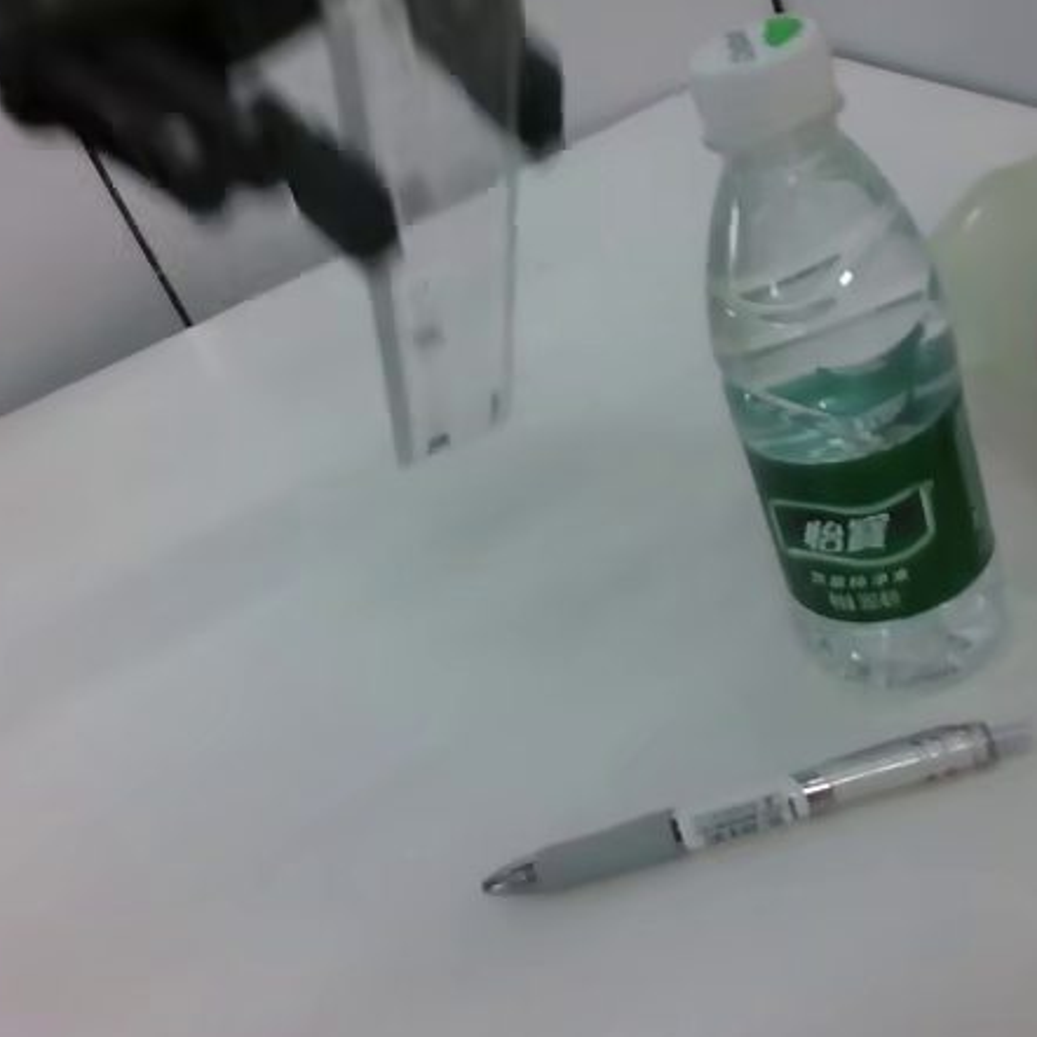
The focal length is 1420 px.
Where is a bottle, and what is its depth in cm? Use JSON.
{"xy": [831, 339], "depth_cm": 33.9}
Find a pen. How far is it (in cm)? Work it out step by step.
Location: (946, 749)
Endpoints: (484, 891), (1025, 727)
Span in the image = sqrt((1025 - 484)^2 + (891 - 727)^2) = 565 px
True span ≈ 14.9 cm
Distance from the camera = focal length * true span / span in the image = 1420 * 14.9 / 565 = 37.4 cm
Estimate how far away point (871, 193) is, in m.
0.336
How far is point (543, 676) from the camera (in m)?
0.455
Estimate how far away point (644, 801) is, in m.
0.396
